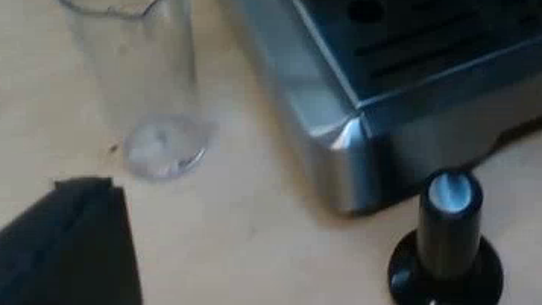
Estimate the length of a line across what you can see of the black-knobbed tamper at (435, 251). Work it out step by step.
Actual size ≈ 4.3 cm
Edge pixels: (395, 251), (494, 251)
Size in the image = 494 − 395 = 99 px
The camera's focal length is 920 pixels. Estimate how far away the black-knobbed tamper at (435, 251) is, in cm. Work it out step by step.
Depth = focal length × actual size / size in the image = 920 × 4.3 / 99 = 40.0 cm
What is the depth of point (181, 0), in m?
0.38
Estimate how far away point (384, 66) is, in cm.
41.5
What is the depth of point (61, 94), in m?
0.48
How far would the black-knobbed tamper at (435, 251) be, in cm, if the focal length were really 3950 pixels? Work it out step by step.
Depth = focal length × actual size / size in the image = 3950 × 4.3 / 99 = 171.6 cm
